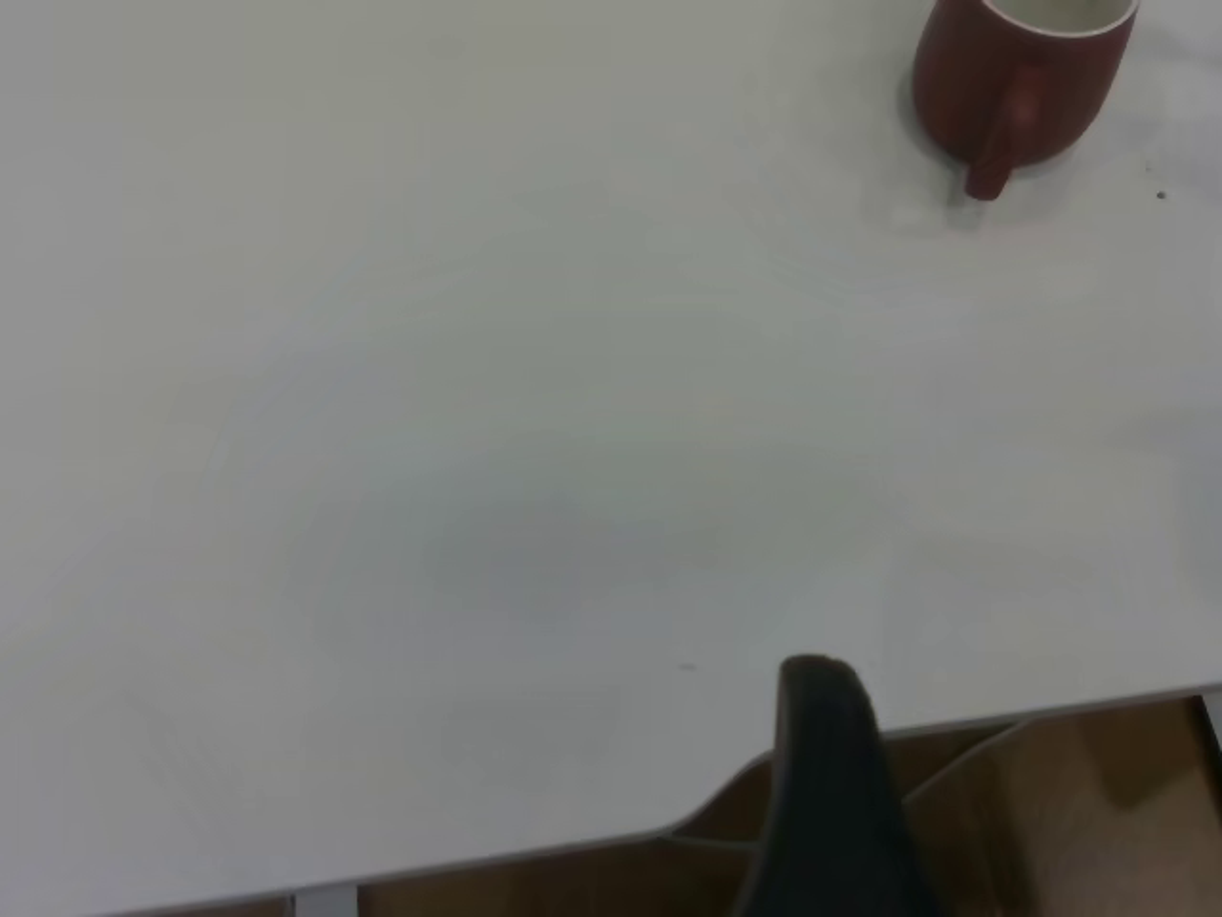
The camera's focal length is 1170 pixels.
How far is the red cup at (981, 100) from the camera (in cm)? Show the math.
Actual span ~ 8.7 cm
Edge pixels: (913, 100), (1104, 100)
Apparent span = 1104 - 913 = 191 px
Depth = focal length * actual span / apparent span = 1170 * 8.7 / 191 = 53.3 cm
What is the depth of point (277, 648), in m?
0.467
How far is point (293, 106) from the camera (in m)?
0.586
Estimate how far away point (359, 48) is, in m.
0.603
